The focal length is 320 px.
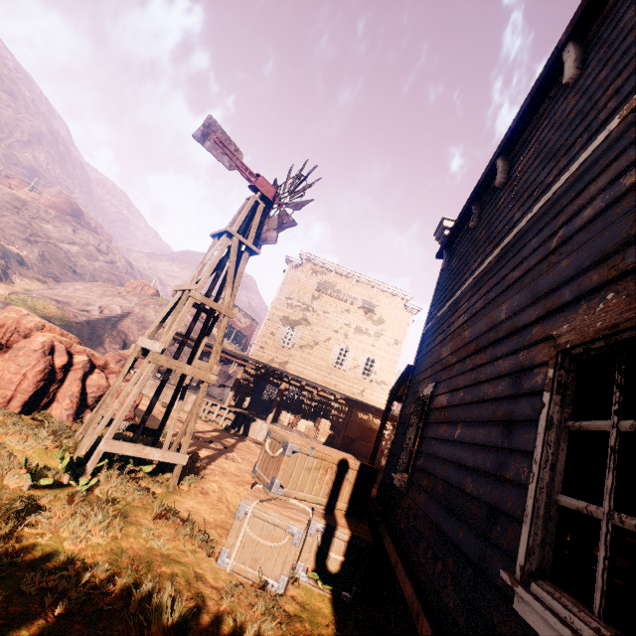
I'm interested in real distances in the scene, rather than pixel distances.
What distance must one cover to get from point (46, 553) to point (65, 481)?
1.65 metres

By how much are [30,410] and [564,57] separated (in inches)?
440

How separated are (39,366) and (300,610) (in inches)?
279

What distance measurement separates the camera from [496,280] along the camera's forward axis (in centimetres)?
391

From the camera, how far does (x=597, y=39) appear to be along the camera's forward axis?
329cm

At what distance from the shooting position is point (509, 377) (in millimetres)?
2805

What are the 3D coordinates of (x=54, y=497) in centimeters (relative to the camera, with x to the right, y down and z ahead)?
(-369, 251, 445)

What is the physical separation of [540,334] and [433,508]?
225cm

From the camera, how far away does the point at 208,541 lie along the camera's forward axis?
484cm

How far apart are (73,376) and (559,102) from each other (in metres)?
10.4

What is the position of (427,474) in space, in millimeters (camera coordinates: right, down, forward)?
(1414, 2015, 4094)

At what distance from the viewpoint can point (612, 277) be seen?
191cm

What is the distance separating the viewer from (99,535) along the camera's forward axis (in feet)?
13.0

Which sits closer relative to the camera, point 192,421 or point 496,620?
point 496,620

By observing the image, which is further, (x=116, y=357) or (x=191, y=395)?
(x=116, y=357)

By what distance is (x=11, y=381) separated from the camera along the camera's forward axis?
22.1ft

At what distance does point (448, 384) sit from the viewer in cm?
447

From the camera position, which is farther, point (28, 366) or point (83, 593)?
point (28, 366)

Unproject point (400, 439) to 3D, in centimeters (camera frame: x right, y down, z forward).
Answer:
(166, 244, 637)

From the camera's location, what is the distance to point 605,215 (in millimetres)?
2209

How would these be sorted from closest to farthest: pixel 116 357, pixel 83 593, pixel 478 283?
pixel 83 593 → pixel 478 283 → pixel 116 357

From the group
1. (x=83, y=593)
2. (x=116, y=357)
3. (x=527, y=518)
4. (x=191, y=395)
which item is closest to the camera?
(x=527, y=518)

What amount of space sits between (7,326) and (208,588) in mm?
7258
